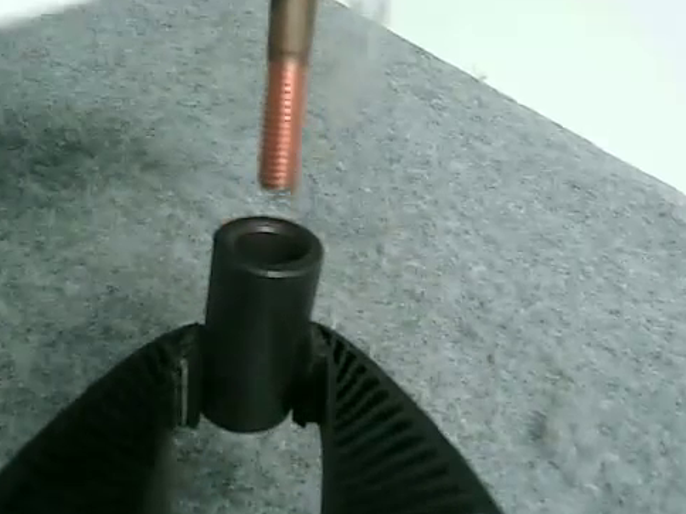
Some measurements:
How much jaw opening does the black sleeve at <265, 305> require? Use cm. around 1.9 cm
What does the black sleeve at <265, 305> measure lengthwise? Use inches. around 1.6 in
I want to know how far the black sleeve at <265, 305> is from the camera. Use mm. around 108 mm
